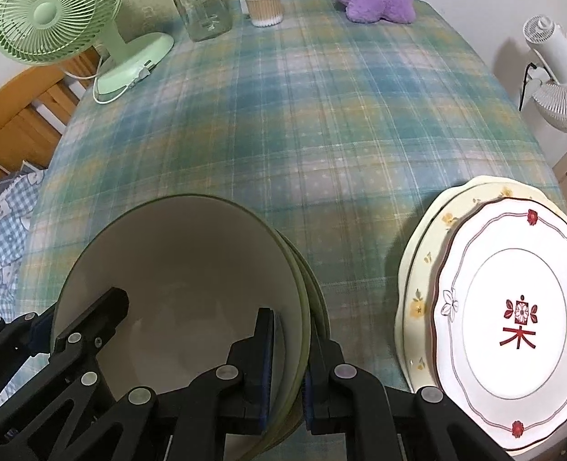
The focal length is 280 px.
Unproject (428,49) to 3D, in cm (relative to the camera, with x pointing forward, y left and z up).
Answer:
(30.3, -20.7, 26.4)

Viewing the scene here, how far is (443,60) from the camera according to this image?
0.953 feet

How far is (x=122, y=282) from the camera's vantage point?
13.6cm

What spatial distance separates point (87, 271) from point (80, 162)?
0.971 ft

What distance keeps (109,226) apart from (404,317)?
17.3 cm

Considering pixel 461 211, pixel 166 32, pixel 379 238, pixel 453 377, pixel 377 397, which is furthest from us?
pixel 166 32

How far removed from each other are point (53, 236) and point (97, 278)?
0.817ft

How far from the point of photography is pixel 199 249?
14.0cm

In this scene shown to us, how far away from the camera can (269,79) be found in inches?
12.06

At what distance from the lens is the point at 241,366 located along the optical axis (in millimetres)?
80

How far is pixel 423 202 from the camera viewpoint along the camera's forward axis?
0.22m

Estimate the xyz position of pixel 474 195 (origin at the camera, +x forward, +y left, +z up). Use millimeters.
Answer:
(171, -140, 27)

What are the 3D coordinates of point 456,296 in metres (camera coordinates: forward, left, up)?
(0.143, -0.105, -0.038)

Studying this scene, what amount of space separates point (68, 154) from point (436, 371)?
51.2 centimetres

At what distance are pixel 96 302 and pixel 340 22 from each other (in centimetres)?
47.8

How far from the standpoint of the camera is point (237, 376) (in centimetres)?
7.3

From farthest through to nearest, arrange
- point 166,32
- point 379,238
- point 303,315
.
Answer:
1. point 166,32
2. point 379,238
3. point 303,315

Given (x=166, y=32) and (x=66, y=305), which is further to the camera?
(x=166, y=32)

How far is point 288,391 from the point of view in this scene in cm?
8.0

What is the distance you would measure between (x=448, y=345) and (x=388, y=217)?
0.12 meters

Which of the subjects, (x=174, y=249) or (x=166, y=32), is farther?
(x=166, y=32)

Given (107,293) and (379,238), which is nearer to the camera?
(107,293)

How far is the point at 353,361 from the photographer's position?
18.0cm
